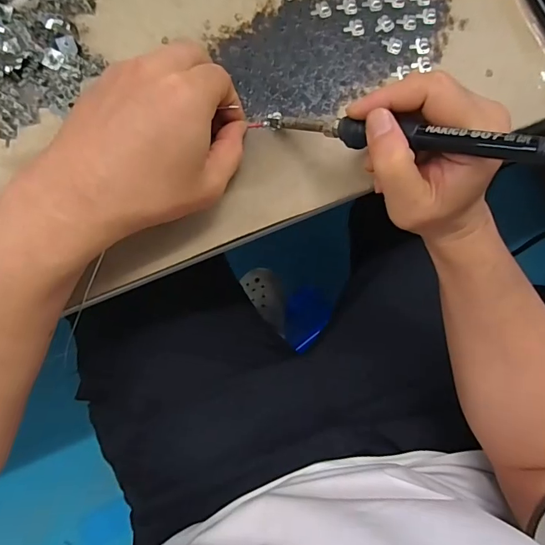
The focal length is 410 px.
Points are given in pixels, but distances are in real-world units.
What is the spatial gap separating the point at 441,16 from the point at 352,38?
75 mm

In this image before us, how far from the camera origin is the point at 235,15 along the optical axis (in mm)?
304

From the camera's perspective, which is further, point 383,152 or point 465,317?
point 465,317

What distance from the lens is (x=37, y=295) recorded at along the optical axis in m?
0.22

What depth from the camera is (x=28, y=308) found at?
222mm

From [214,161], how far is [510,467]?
337 mm

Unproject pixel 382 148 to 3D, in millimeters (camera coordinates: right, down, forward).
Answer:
(60, -68, 215)

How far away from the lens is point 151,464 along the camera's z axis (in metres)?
0.41

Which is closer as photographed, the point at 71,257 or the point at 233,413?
the point at 71,257

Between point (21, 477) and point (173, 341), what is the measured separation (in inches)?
30.03

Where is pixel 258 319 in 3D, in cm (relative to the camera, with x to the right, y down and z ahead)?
(-1.4, 5.2, 47.2)

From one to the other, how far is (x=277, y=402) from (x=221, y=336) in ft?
0.30

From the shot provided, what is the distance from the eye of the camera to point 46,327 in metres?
0.24

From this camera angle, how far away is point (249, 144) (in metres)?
0.30

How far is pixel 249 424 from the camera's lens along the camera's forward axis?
438 mm

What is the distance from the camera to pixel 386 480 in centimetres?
32.8

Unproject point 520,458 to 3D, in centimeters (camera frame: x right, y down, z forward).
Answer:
(20.0, 14.9, 32.1)

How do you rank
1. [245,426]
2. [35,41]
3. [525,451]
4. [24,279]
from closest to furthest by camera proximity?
[24,279] → [35,41] → [525,451] → [245,426]

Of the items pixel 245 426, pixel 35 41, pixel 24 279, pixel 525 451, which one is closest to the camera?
pixel 24 279

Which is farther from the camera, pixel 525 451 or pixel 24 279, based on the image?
pixel 525 451

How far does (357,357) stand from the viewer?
446 millimetres

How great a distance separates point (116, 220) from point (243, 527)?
26.4 cm

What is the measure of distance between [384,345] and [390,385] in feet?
0.13
